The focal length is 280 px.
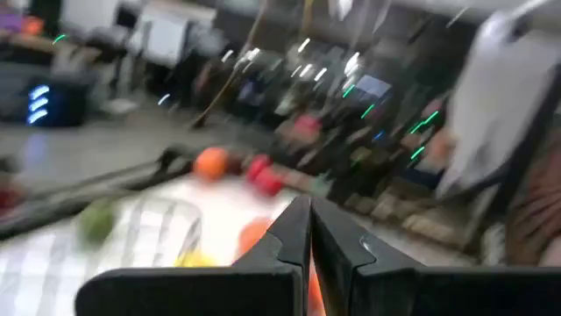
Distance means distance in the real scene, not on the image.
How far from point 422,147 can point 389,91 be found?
217.6 cm

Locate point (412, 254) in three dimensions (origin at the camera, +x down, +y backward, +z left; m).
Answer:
(0.214, -0.648, -0.296)

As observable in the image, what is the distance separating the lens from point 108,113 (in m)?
3.782

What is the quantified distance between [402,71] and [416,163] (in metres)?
2.415

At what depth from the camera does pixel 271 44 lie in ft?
14.792

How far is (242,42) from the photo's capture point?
4533mm

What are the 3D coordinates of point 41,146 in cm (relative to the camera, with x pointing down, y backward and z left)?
(-13.0, -249.8, 215.1)

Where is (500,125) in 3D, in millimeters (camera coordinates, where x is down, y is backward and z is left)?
(-494, -3996, -3080)

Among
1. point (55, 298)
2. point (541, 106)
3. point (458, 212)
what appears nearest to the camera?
point (55, 298)

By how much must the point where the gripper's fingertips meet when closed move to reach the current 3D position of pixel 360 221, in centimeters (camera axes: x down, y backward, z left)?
(13.9, -62.8, -19.0)

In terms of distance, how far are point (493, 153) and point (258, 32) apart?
3953 millimetres

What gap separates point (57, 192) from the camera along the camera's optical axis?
1.914m

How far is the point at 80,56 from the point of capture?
316.0 centimetres

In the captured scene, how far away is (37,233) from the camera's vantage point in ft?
1.184

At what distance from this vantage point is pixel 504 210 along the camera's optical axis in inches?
26.06

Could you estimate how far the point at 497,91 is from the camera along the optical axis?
3948 millimetres

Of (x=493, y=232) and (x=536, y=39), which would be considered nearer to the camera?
(x=493, y=232)

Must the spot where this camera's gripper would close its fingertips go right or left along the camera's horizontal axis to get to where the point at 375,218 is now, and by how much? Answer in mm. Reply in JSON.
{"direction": "right", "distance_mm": 231}

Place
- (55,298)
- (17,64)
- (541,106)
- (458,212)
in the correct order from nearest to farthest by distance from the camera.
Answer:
(55,298) → (541,106) → (458,212) → (17,64)

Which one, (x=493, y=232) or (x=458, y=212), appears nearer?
(x=493, y=232)

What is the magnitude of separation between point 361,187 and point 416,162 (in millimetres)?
1904

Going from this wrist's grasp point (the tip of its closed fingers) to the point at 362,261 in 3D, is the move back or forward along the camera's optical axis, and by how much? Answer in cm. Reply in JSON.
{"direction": "back", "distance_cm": 5.0}

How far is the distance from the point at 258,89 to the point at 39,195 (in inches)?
132.98

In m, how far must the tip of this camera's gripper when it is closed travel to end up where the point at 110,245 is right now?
0.382

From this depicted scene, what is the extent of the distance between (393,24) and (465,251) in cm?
431.4

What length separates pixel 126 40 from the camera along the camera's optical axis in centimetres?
418.1

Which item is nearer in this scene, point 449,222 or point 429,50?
point 449,222
